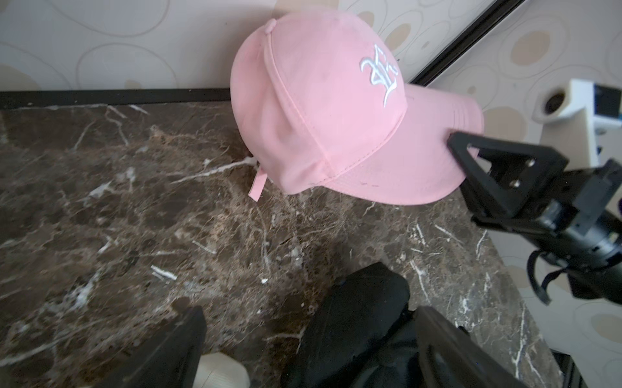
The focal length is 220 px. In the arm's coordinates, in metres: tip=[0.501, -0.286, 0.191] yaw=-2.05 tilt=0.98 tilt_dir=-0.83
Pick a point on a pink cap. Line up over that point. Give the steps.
Pink cap: pixel (340, 128)
Where the gripper would land: (235, 305)
Gap right in the picture ≈ 0.041 m
Gap up in the picture ≈ 0.127 m
Picture right, in the arm's axes = (cos(yaw), sin(yaw)) = (cos(-2.05), sin(-2.05)) = (-0.461, -0.887)
Picture up, in the arm's axes = (-sin(yaw), cos(yaw)) = (0.887, -0.461)
Move = gap right × picture right + gap up × picture up = 0.041 × (-0.461, -0.887) + 0.127 × (0.887, -0.461) = (0.094, -0.095) m
Target = tip + move = (0.501, -0.286) + (0.094, -0.095) = (0.595, -0.381) m
Distance to move = √(0.094² + (-0.095)²) = 0.134 m
Lined up before moving (within 0.02 m)? 0.134 ≥ 0.02, so no
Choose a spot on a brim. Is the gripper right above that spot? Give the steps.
Brim: pixel (411, 173)
Where the gripper would land: (235, 305)
Gap right in the picture ≈ 0.122 m
Gap up in the picture ≈ 0.108 m
Picture right, in the arm's axes = (cos(yaw), sin(yaw)) = (cos(-2.05), sin(-2.05)) = (-0.461, -0.887)
Picture up, in the arm's axes = (-sin(yaw), cos(yaw)) = (0.887, -0.461)
Move = gap right × picture right + gap up × picture up = 0.122 × (-0.461, -0.887) + 0.108 × (0.887, -0.461) = (0.040, -0.158) m
Target = tip + move = (0.501, -0.286) + (0.040, -0.158) = (0.541, -0.444) m
Distance to move = √(0.040² + (-0.158)²) = 0.163 m
Lined up (within 0.02 m)? 0.163 ≥ 0.02, so no
